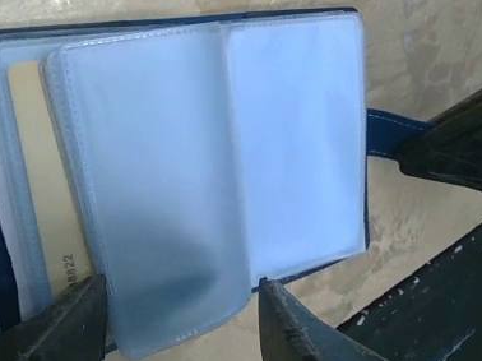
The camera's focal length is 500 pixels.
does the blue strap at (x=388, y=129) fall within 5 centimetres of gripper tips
no
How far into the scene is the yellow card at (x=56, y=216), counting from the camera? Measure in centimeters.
14 centimetres
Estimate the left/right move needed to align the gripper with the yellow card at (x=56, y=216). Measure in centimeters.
left 4 centimetres
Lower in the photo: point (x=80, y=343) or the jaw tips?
point (x=80, y=343)
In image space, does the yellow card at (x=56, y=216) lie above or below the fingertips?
above
